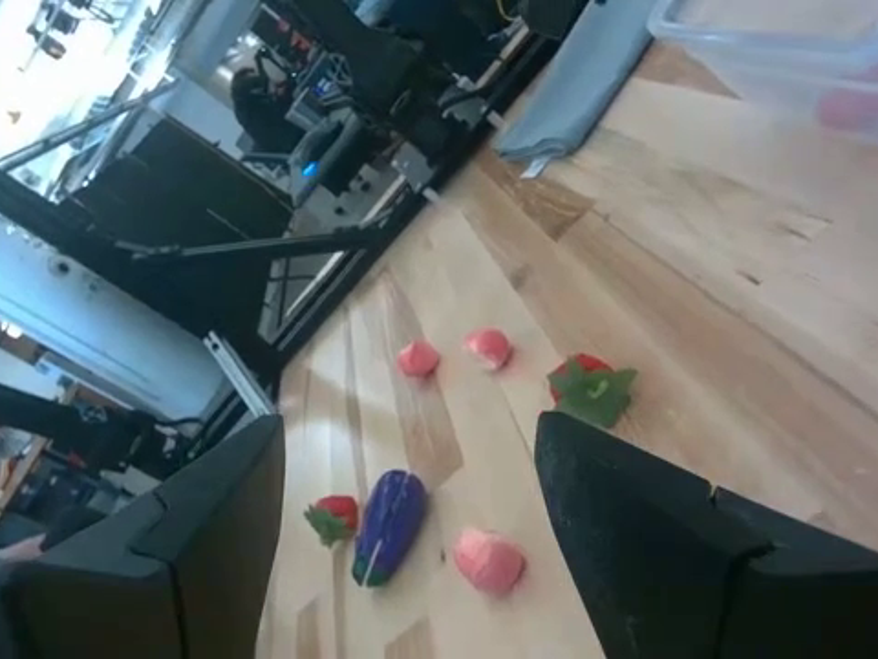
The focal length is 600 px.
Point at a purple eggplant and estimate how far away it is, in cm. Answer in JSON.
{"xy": [396, 509], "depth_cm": 36.7}
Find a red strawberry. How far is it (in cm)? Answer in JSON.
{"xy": [330, 515], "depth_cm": 42.9}
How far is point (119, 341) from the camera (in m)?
3.899
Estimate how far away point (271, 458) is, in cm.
9.2
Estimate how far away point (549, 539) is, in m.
0.291
